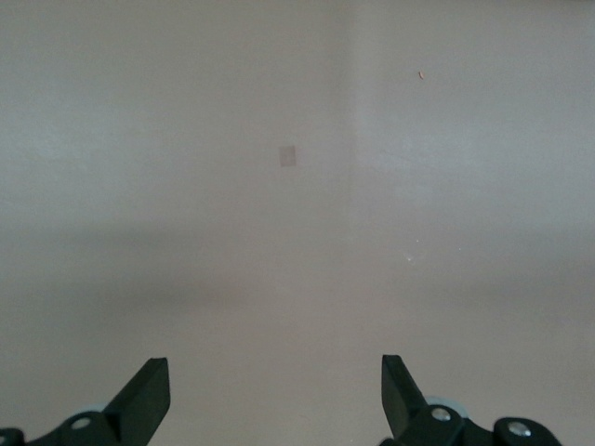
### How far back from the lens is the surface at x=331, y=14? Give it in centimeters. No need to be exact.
Roughly 50 cm.

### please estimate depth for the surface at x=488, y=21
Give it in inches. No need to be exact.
Roughly 20 in.

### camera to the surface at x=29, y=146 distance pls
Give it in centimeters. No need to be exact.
Roughly 50 cm.

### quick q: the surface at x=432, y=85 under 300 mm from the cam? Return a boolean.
False

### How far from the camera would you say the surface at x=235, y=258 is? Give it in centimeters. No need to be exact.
Roughly 54 cm.

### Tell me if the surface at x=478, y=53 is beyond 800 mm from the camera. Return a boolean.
False

